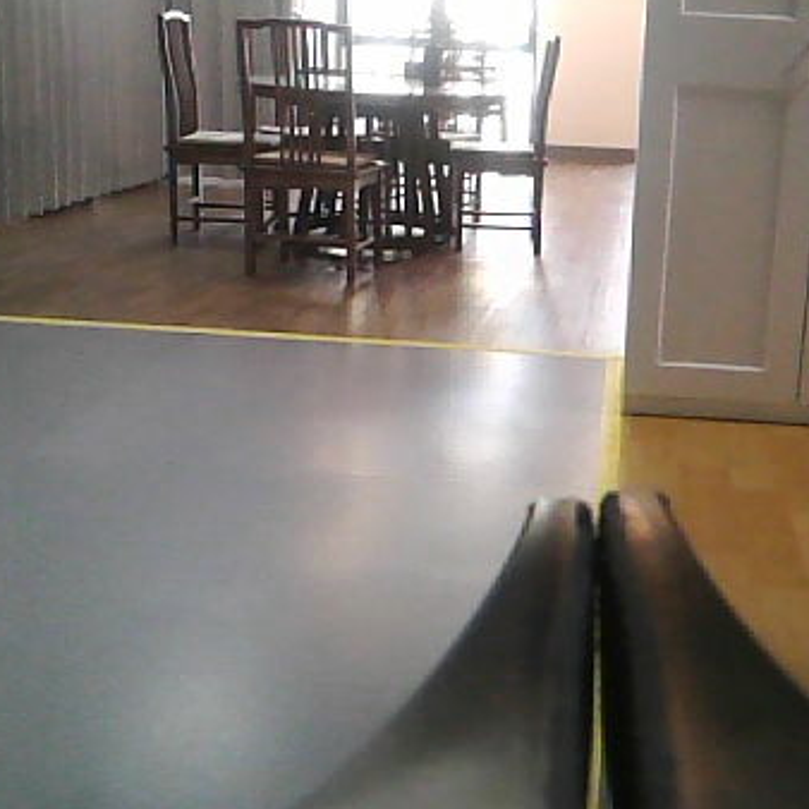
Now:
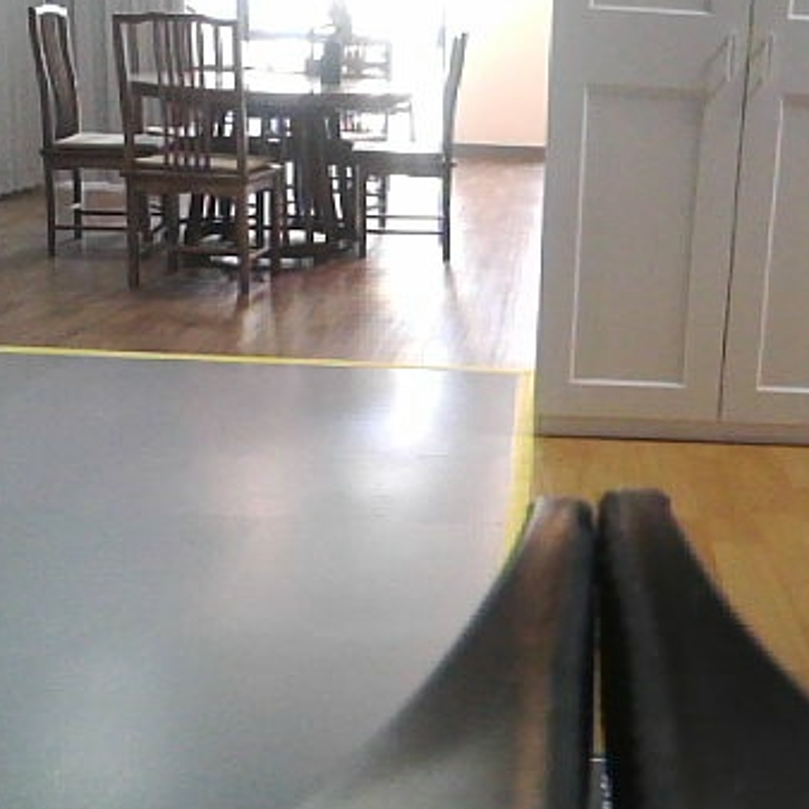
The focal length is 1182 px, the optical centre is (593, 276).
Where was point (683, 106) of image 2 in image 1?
[767, 107]
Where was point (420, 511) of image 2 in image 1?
[518, 476]
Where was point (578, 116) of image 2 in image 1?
[668, 116]
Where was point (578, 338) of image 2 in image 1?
[664, 324]
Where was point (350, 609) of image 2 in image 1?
[458, 556]
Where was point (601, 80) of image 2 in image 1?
[691, 82]
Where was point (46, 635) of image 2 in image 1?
[195, 568]
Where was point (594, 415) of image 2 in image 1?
[679, 396]
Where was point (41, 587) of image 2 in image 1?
[188, 529]
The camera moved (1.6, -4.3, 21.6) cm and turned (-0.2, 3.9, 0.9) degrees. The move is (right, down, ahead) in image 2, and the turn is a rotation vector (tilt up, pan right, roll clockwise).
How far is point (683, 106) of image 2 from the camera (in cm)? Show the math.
In image 1: (767, 107)
Lens distortion: small
With the camera's turn undone = (767, 107) rotated by (0.2, -3.9, -0.9) degrees = (683, 102)
Shift in y = 102 − 106 = -4 px, too small to triangulate
Estimated depth ≈ 304.1 cm
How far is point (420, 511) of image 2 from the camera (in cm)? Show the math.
In image 1: (518, 476)
Lens distortion: small
With the camera's turn undone = (518, 476) rotated by (0.2, -3.9, -0.9) degrees = (440, 475)
Shift in y = 475 − 511 = -36 px
Pixels from centre = 475 − 276 = 199 px
Depth = (focal length × move down − pixels from centre × move ahead) / shift = (1182 × (-4.3) − 199 × 21.6) / (-36) = (-5082.6 − 4298.4) / (-36) = -9381 / (-36) = 260.6 cm
